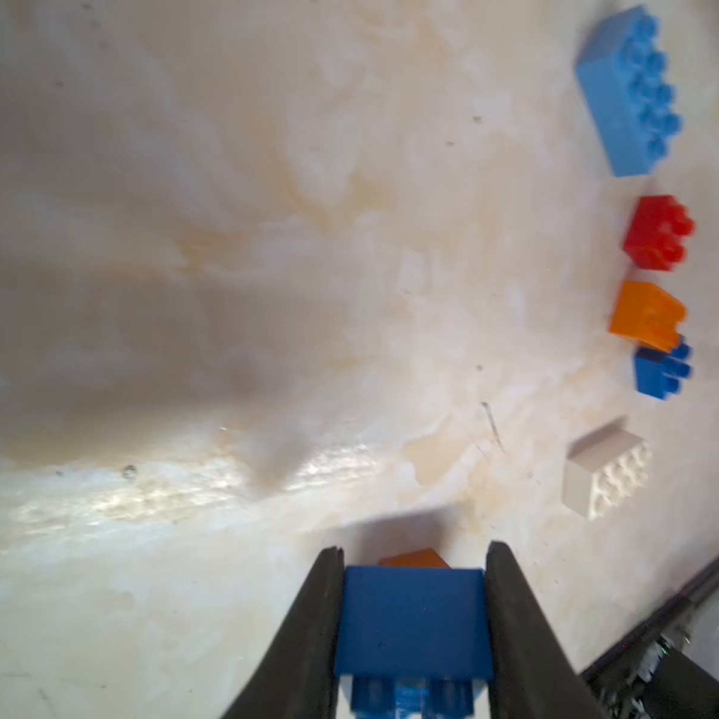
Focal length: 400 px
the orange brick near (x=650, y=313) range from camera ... 23.3 cm
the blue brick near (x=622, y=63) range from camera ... 17.3 cm
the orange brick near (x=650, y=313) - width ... 4.1 cm
